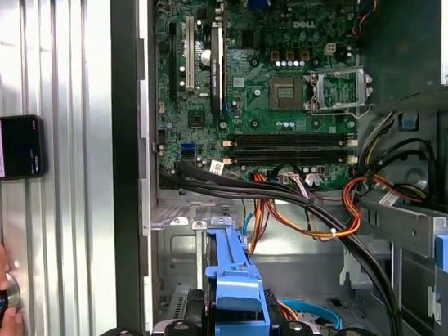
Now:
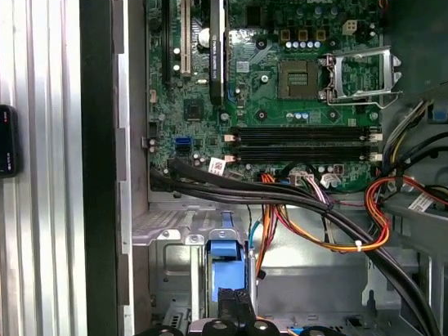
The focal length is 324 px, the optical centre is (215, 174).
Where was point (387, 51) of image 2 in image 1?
[361, 69]
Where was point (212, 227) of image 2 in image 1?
[213, 217]
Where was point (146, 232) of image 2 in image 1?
[159, 221]
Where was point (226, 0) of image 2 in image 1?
[224, 28]
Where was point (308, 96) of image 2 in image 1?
[295, 107]
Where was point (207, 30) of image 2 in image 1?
[208, 52]
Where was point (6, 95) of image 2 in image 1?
[33, 106]
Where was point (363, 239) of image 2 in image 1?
[337, 227]
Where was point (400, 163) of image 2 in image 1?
[373, 165]
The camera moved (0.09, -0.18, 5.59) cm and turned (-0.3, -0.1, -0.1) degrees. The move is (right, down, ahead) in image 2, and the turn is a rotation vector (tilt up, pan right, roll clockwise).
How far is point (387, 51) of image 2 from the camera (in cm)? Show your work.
In image 1: (361, 69)
Lens distortion: small
Without the rotation = (361, 69) rotated by (0.3, 0.1, 0.1) degrees = (362, 67)
Parallax in x = 362 - 387 = -25 px
Pixels from centre = 362 - 215 = 147 px
Depth = (focal length * move right - pixels from centre * move ahead) / parallax = (324 * 0.09 - 147 * 5.59) / (-25) = (29.16 - 821.73) / (-25) = -792.57 / (-25) = 31.7 cm
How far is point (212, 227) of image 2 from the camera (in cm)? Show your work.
In image 1: (213, 217)
Lens distortion: small
Without the rotation = (213, 217) rotated by (0.3, 0.1, 0.1) degrees = (213, 215)
Parallax in y = 215 - 227 = -12 px
Pixels from centre = 215 - 174 = 41 px
Depth = (focal length * move down - pixels from centre * move ahead) / parallax = (324 * (-0.18) - 41 * 5.59) / (-12) = (-58.32 - 229.19) / (-12) = -287.51 / (-12) = 24.0 cm
